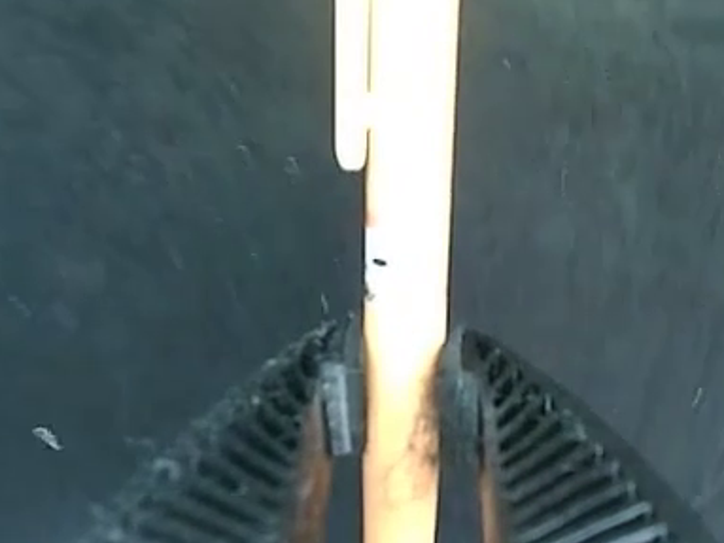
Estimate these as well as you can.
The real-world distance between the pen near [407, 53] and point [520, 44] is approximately 5.4 centimetres.
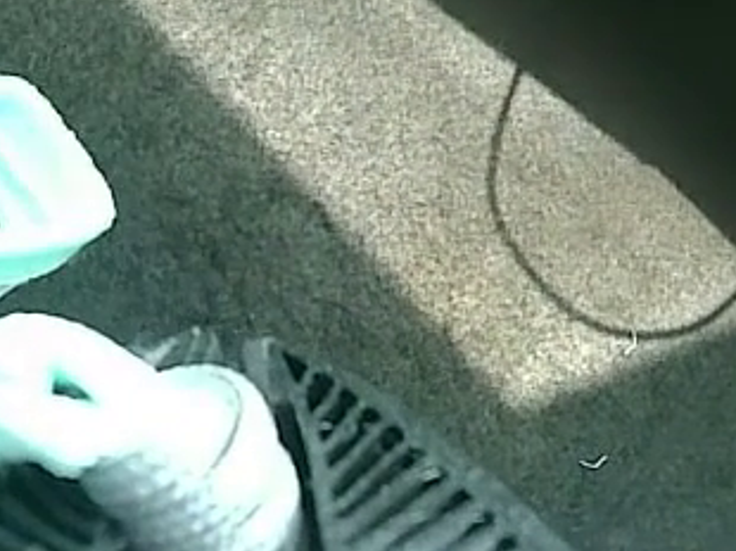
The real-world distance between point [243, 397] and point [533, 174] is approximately 25.0 centimetres.
